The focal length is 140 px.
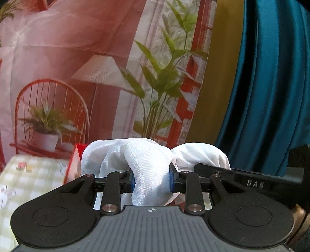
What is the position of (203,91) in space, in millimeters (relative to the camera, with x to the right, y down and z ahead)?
(261, -201, 686)

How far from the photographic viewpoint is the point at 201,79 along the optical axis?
0.659m

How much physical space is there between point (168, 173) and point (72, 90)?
0.548m

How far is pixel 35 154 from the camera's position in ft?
1.740

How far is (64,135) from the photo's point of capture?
55.7cm

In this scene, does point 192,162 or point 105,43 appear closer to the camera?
point 192,162

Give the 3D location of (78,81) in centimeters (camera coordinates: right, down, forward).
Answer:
(-29.5, -20.1, 50.4)

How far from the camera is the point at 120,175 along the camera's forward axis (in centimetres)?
9.9

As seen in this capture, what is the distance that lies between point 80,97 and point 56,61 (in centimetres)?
19.3

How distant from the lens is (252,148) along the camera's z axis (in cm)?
56.7

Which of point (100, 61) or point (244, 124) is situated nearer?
point (100, 61)

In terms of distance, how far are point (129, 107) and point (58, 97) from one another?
31.1cm

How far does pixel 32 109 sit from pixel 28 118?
0.173 ft

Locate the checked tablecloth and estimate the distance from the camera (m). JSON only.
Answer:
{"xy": [32, 174], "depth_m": 0.345}

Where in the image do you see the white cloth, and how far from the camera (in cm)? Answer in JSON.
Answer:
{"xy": [149, 165], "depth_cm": 12.4}

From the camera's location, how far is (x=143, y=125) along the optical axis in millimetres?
654

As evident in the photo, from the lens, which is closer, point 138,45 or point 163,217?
point 163,217

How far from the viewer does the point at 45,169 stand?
15.46 inches

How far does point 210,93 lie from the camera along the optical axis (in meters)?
0.702

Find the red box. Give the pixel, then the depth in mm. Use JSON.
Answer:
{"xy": [75, 163], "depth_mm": 332}
